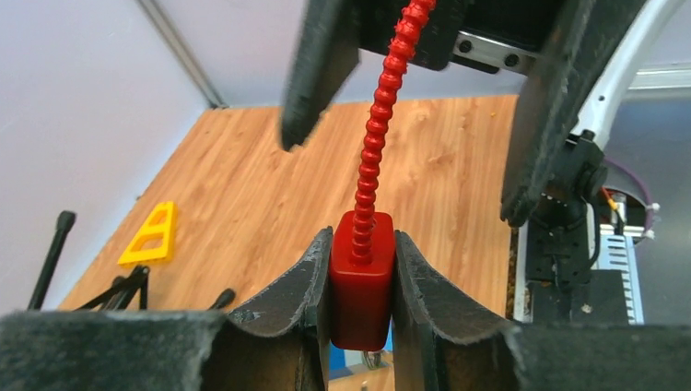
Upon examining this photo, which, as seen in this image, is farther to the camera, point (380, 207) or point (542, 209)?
point (380, 207)

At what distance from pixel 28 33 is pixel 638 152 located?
37.14 inches

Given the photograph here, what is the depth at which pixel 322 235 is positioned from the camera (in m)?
0.132

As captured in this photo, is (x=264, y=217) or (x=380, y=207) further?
(x=264, y=217)

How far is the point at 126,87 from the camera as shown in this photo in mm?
808

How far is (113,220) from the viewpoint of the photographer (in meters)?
0.795

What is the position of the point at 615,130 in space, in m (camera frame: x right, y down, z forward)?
(0.403, -0.097, 0.564)

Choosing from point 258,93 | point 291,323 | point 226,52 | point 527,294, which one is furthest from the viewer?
point 258,93

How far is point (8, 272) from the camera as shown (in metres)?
0.651

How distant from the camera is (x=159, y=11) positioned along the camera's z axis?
0.837 meters

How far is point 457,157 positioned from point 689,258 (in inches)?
12.66

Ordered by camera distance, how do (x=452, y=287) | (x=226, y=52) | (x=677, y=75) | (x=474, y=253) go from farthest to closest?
(x=226, y=52), (x=677, y=75), (x=474, y=253), (x=452, y=287)

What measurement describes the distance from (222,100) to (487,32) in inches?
36.72

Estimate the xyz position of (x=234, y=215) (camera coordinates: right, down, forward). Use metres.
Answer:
(-0.191, 0.034, 0.703)

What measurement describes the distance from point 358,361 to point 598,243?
0.295m

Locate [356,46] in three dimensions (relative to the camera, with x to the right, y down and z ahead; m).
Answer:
(0.004, -0.056, 0.148)

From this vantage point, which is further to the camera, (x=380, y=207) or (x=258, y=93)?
(x=258, y=93)

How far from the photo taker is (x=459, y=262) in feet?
1.686

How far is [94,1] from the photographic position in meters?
0.743

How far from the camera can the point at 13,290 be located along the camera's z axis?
65.7 centimetres

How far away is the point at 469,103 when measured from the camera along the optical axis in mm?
698

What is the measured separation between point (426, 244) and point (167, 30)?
71.8 centimetres

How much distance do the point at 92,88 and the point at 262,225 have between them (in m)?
0.417
